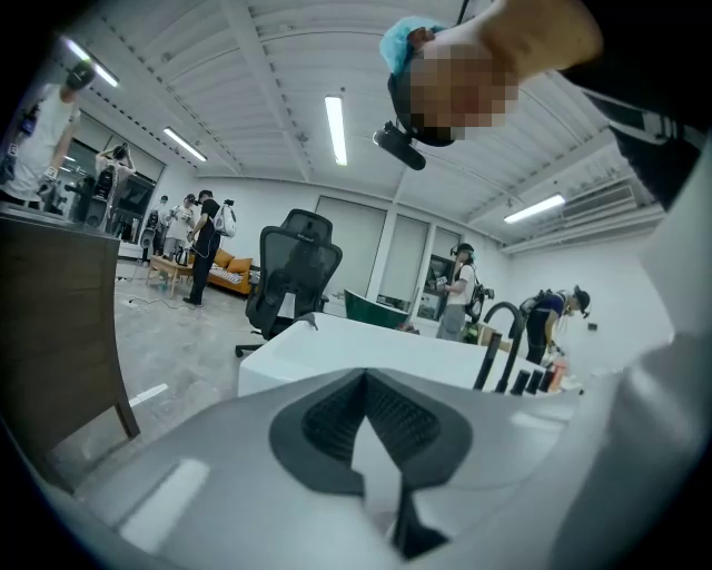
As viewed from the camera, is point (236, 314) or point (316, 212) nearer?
point (236, 314)

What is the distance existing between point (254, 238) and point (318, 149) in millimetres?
2281

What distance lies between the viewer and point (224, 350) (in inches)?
42.97

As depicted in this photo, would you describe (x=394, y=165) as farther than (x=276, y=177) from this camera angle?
No

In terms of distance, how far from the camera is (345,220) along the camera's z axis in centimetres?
347.0

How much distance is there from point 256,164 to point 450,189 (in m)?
4.12

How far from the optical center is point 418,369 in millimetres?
865

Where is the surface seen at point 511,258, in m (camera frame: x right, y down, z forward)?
(3.854, -0.665, 3.418)

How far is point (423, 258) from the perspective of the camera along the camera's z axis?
350.0 cm

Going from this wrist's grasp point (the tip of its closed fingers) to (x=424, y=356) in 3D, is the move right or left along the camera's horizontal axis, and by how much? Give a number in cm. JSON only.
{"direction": "right", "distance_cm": 37.2}

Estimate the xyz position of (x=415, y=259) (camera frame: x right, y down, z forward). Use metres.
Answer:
(1.196, -0.543, 3.540)

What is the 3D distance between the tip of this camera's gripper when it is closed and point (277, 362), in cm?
32.7

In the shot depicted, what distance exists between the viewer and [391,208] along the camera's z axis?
3.46 m

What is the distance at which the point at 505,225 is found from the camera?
2.87 m

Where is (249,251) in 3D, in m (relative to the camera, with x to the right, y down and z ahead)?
(-2.453, -0.746, 3.268)

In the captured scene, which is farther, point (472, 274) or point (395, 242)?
point (395, 242)

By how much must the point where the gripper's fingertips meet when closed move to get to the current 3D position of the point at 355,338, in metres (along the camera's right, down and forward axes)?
(-0.038, 0.251, 0.799)

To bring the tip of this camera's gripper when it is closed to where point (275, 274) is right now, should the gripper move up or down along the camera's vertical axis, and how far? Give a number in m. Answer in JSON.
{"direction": "up", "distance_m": 0.117}

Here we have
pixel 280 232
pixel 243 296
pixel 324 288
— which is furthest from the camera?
pixel 243 296

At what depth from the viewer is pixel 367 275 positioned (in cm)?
348.3

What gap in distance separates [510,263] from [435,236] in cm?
219.4

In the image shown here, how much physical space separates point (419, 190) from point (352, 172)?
4.499 feet

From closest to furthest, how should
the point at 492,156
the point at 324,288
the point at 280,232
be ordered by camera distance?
the point at 280,232 → the point at 324,288 → the point at 492,156

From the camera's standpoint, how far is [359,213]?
3492 mm

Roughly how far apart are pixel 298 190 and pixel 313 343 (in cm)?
370.8

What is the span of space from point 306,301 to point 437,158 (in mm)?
2354

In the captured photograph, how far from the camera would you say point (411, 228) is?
354.6 cm
